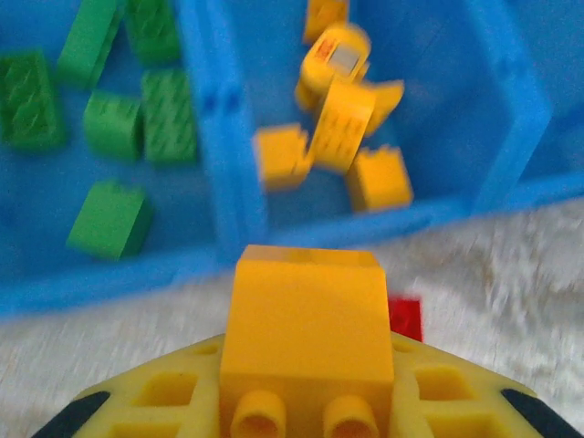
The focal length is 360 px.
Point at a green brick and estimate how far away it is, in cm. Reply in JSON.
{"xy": [114, 219], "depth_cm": 21.1}
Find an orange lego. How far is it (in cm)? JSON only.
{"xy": [307, 369], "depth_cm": 6.4}
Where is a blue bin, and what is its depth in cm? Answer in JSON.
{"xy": [467, 125], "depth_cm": 21.0}
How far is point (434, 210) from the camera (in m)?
0.22
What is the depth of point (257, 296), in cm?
7.2
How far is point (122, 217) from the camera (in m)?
0.21
